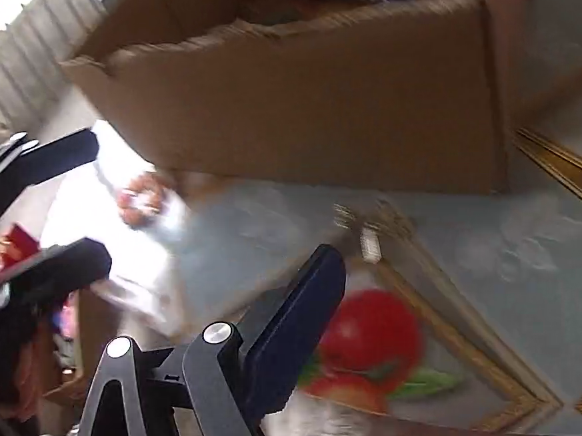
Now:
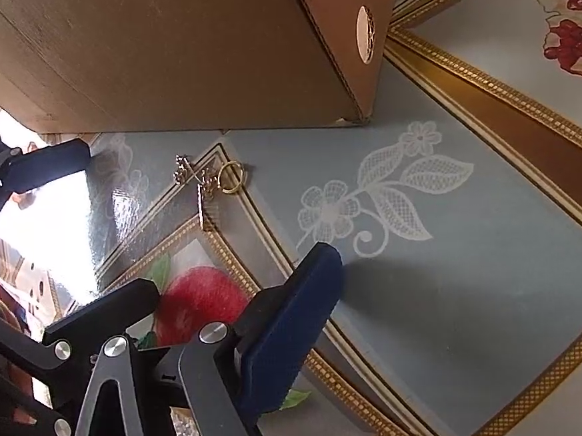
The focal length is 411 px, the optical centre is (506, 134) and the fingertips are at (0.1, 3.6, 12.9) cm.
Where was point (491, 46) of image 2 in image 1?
out of view
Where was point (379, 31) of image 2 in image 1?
[512, 128]
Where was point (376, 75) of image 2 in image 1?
[511, 159]
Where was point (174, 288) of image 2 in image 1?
[343, 305]
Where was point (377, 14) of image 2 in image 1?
[511, 117]
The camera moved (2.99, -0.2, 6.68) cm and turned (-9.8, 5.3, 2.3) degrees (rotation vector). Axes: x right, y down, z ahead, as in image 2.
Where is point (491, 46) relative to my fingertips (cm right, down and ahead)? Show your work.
In image 1: out of view, so can't triangulate
Depth by eye ≈ 15.0 cm
Right of the camera = (x − centre x) × depth ÷ focal length = (491 − 506) × 15.0 ÷ 411 = -0.5 cm
Down from the camera = (y − centre y) × depth ÷ focal length = (46 − 134) × 15.0 ÷ 411 = -3.2 cm
From the fingertips = (right, down, depth) − fingertips = (-0.5, -3.2, 15.0) − (0.1, 3.6, 12.9) = (-0.6, -6.8, 2.1) cm
Is that point where the fingertips would close? no
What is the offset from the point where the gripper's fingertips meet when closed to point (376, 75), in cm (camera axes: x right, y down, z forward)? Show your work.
In image 1: (511, 159)
Lens distortion: small
With the camera's turn undone = (511, 159) rotated by (9.8, -5.3, -2.3) degrees = (472, 89)
Parallax in x = 472 − 376 = 96 px
Pixels from centre = 472 − 506 = -34 px
Depth = (focal length × move right − pixels from centre × move ahead) ÷ parallax = (411 × 2.99 − (-34) × 6.68) ÷ 96 = (1228.89 − (-227.12)) ÷ 96 = 1456.01 ÷ 96 = 15.2 cm
Right of the camera ≈ -5.0 cm
Down from the camera ≈ -2.3 cm
From the fingertips = (right, down, depth) − fingertips = (-5.0, -2.3, 15.2) − (0.1, 3.6, 12.9) = (-5.1, -5.9, 2.3) cm
Is that point where the fingertips would close? no
